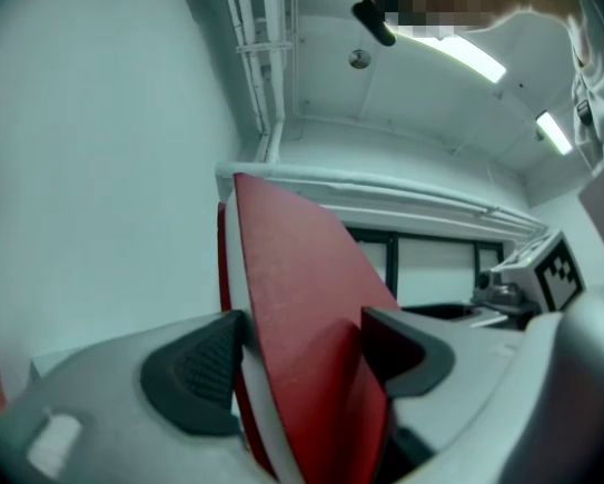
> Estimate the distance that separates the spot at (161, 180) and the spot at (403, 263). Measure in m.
2.59 m
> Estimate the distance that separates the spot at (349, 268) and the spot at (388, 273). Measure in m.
2.22 m
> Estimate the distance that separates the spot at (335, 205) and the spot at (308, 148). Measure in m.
0.73 m
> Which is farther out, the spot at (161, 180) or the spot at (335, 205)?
The spot at (335, 205)
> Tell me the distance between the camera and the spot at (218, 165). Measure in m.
1.33 m
